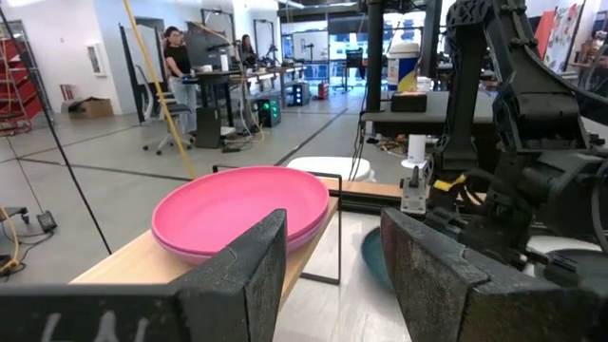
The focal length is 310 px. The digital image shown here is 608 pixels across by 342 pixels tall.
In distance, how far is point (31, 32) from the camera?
5.41 metres

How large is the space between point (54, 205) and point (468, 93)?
3.32 meters

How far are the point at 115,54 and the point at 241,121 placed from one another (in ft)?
9.62

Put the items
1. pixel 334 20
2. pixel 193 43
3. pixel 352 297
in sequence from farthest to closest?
1. pixel 334 20
2. pixel 193 43
3. pixel 352 297

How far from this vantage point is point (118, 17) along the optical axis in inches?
209.98

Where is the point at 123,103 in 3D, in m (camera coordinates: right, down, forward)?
(-3.436, -1.330, 5.743)

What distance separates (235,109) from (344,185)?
160.21 inches

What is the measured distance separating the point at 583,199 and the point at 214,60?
410.7cm

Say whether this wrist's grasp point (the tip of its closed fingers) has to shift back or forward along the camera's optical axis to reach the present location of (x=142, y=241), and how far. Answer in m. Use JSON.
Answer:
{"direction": "forward", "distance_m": 0.233}

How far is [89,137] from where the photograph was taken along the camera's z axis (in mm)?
4857

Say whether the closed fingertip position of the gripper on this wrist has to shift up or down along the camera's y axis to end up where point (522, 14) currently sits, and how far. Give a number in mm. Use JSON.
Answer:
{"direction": "up", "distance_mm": 223}

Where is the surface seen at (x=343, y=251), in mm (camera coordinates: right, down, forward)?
(67, 141, 561)

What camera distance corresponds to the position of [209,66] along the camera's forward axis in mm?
3811

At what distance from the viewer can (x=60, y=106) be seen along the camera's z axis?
590.0 cm

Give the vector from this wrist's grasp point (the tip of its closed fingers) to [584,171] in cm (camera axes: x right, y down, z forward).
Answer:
(24.8, -2.1, 17.3)

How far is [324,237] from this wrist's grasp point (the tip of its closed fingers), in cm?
50.1

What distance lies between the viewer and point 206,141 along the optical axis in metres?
4.08

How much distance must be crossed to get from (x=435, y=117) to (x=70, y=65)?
6.87 metres

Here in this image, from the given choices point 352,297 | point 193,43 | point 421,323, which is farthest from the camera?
point 193,43

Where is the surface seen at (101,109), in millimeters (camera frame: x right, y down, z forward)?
(-3905, -1217, 5793)

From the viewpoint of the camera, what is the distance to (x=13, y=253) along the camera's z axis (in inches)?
80.01

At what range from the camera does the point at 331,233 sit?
61.4 centimetres

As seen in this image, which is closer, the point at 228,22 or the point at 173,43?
the point at 173,43

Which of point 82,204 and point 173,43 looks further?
point 173,43

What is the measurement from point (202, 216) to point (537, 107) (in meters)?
0.40

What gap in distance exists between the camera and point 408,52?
3.541 ft
